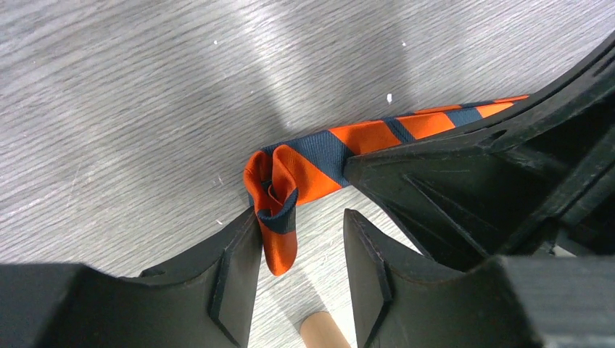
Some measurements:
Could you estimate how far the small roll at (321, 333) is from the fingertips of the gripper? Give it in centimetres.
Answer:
9.2
